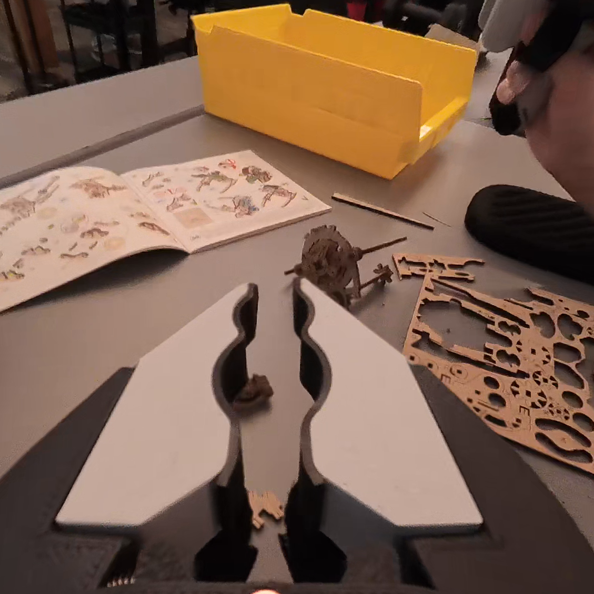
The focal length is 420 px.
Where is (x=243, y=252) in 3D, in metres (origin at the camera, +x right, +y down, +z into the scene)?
(-0.046, -0.036, 0.353)

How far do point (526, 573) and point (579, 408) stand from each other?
10.31 inches

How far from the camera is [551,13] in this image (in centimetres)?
29.6

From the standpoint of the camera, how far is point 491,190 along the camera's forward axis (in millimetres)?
469

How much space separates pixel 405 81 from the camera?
415mm

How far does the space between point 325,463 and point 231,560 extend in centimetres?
14.2

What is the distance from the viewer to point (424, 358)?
0.284 meters

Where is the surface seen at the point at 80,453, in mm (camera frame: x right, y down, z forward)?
(-39, 28, 72)

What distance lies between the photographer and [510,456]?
0.245 feet

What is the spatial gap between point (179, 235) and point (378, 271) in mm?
167

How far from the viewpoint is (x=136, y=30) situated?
2243 millimetres

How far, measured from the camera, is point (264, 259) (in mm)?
350

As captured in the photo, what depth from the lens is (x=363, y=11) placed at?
4.183 m

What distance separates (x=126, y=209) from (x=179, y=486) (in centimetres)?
32.3

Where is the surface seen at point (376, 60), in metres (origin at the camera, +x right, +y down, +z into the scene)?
(0.108, -0.323, 0.613)

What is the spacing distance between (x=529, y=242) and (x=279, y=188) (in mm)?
239

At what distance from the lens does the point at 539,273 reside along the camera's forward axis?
0.392 m
